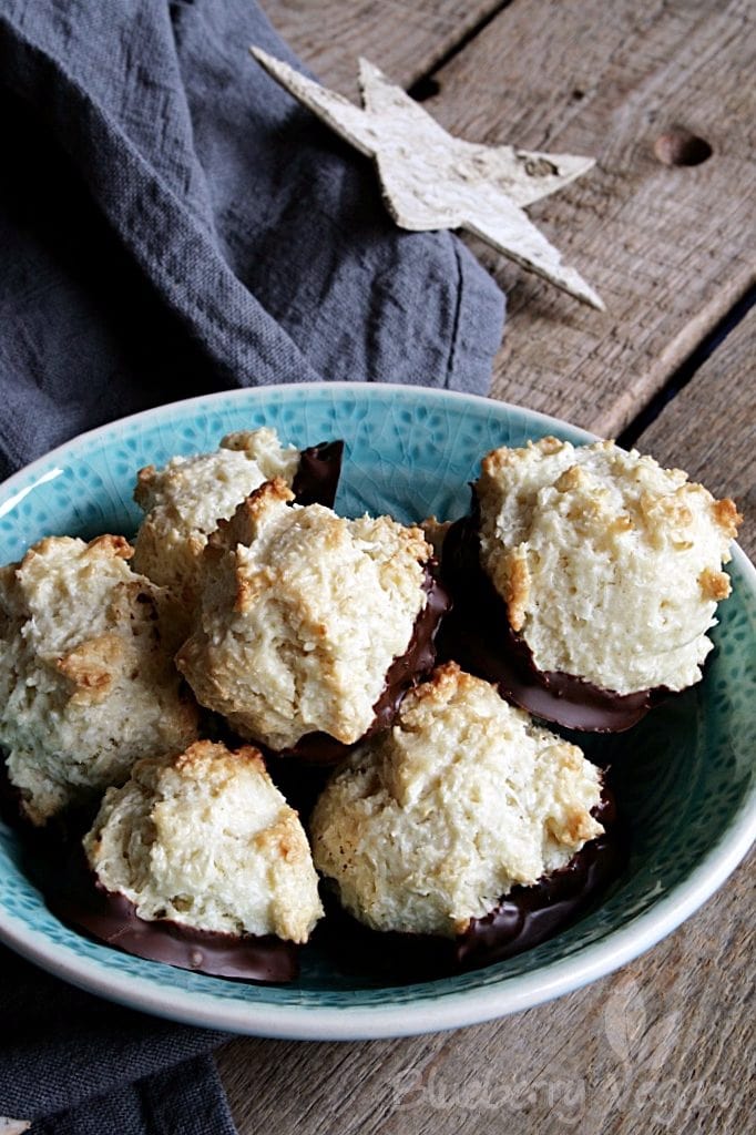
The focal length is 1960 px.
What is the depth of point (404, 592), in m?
0.31
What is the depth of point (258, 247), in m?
0.46
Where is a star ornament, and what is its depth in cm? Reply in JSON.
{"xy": [447, 171], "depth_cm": 46.7}
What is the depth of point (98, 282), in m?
0.44
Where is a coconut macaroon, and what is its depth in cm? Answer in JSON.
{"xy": [452, 810], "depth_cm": 30.5}
